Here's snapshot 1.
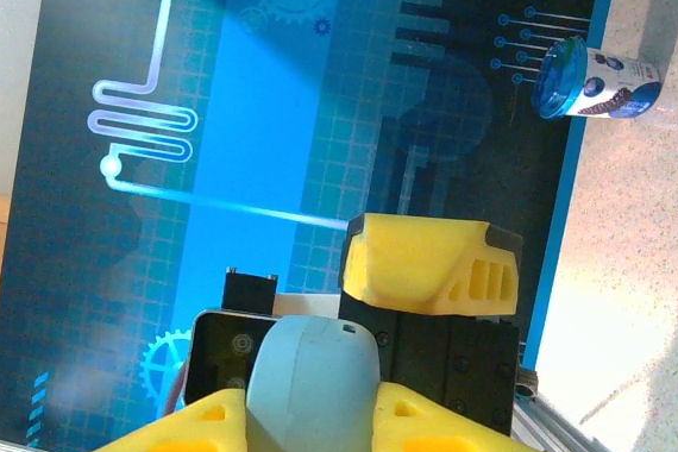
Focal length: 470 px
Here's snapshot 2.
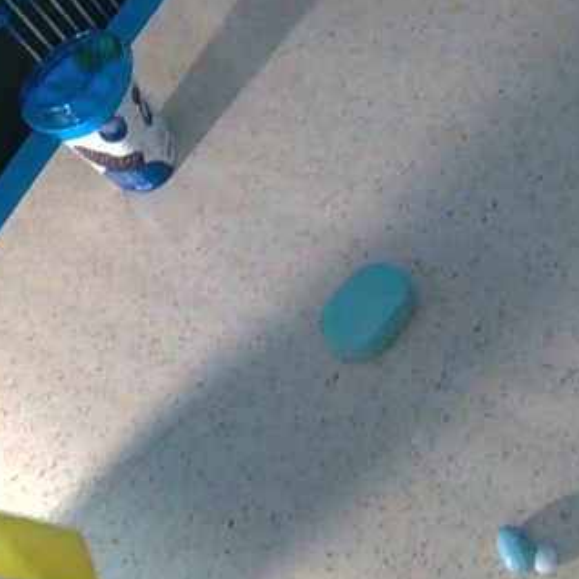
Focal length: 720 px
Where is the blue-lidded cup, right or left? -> left
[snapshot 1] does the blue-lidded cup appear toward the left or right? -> right
